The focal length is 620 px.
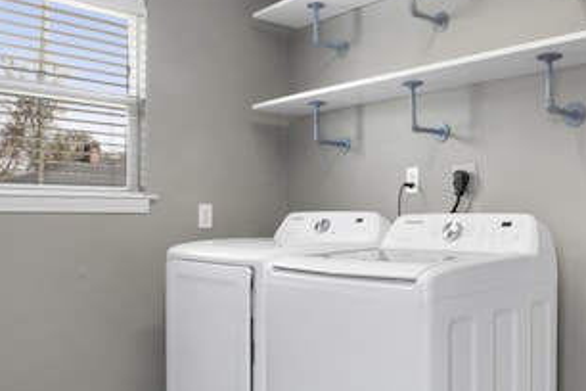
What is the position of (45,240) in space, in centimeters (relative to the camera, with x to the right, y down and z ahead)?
(-92, 17, 250)

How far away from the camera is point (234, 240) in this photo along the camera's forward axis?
2.70m

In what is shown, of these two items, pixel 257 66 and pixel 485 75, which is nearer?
pixel 485 75

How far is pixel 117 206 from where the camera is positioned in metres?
2.66

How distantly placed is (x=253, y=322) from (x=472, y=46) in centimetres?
129

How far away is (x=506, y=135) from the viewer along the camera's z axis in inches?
84.8

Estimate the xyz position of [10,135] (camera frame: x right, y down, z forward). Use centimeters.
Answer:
(-104, -22, 250)

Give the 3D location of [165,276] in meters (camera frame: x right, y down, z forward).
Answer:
(-0.52, 0.35, 2.72)

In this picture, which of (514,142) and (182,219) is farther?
(182,219)

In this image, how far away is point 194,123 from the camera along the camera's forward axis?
2.87 metres

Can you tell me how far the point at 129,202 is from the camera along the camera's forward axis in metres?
2.68

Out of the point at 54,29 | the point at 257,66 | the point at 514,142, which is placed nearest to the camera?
the point at 514,142

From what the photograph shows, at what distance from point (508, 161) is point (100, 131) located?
65.0 inches

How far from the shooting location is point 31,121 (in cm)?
255

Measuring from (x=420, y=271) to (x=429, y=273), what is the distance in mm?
27

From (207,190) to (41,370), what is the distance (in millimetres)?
981

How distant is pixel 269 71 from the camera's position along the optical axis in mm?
3134

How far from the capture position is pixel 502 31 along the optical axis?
2179 millimetres

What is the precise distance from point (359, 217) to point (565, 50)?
1.03 metres

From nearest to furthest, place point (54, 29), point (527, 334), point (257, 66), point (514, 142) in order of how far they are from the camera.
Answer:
point (527, 334) < point (514, 142) < point (54, 29) < point (257, 66)

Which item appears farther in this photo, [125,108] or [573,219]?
[125,108]

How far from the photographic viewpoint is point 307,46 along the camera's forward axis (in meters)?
3.10

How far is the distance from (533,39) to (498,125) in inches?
12.6
